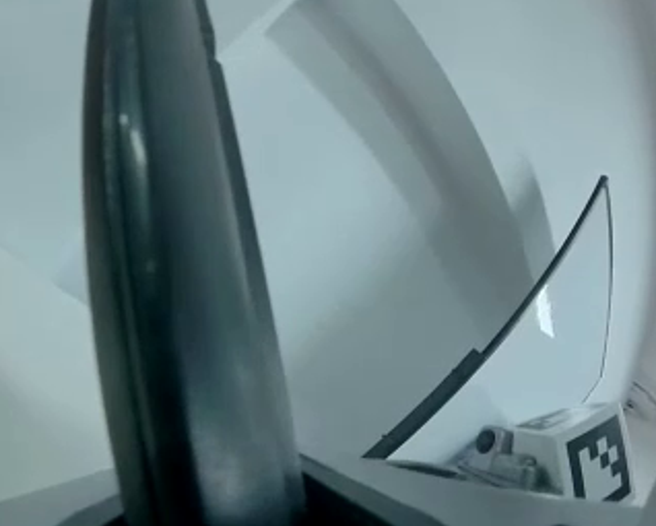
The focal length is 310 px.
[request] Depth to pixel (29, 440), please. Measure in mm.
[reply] 149 millimetres
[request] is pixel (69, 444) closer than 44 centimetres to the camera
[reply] yes
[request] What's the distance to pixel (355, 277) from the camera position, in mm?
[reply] 792 millimetres
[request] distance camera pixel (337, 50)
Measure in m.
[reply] 0.619 metres
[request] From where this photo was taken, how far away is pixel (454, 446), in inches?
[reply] 29.9 inches
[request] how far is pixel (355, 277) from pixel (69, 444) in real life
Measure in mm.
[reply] 688 millimetres
